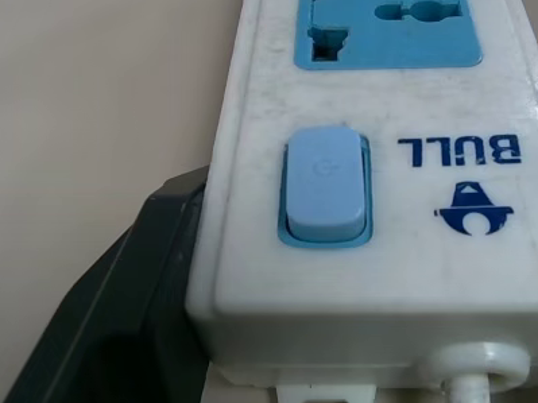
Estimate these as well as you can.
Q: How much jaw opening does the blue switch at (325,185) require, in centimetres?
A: About 1.1cm.
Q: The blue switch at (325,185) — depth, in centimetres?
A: About 7.1cm.
